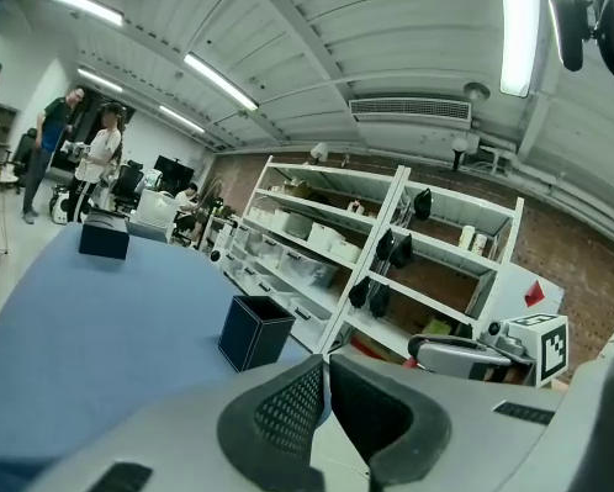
Quick one: depth of the spot at [242, 142], in meters? Round it.
5.0m
Quick one: depth of the spot at [451, 241], in meters? Round it.
1.6m
Quick one: depth of the spot at [258, 190], in meters? Round it.
2.6m
Quick one: depth of the spot at [442, 244], in meters? Round it.
1.1m
Quick one: depth of the spot at [335, 202], in meters? Round it.
2.6m
Quick one: depth of the spot at [280, 143], in meters? Round it.
3.7m
How long would a straight line from the spot at [242, 142] to the spot at [334, 188] be, in meters? Round it.
4.1m
